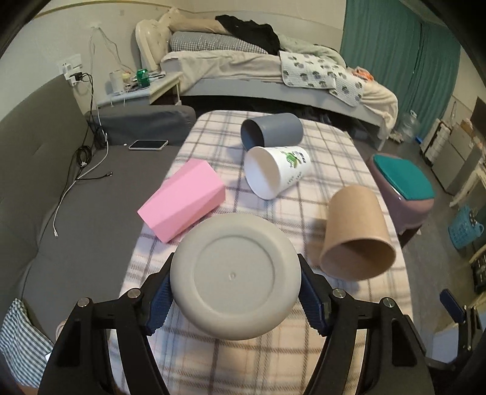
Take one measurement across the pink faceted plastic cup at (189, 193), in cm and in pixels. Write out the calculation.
True span: about 9.4 cm
Edge pixels: (149, 227), (216, 172)
Span in the image = sqrt((216 - 149)^2 + (227 - 172)^2) = 87 px
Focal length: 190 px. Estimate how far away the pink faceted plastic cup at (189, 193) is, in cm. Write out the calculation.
Distance = focal length * true span / span in the image = 190 * 9.4 / 87 = 20.5 cm
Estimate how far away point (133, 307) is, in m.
0.062
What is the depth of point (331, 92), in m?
1.038
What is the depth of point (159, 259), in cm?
20.1
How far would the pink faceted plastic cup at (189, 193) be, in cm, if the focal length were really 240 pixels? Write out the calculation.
Distance = focal length * true span / span in the image = 240 * 9.4 / 87 = 25.9 cm
